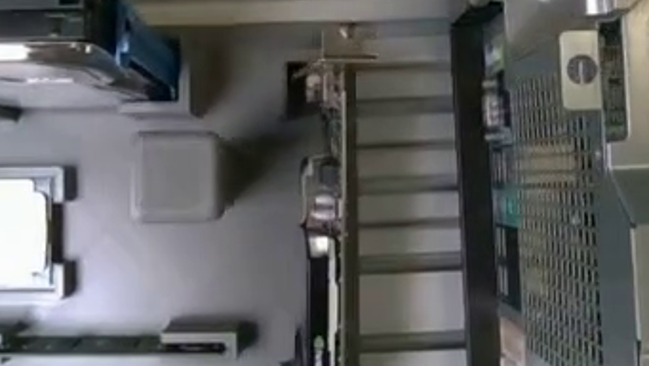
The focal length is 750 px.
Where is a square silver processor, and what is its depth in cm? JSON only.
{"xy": [10, 223], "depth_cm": 36.1}
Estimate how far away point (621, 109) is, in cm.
22.8
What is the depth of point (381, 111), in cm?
38.4
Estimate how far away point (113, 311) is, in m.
0.371
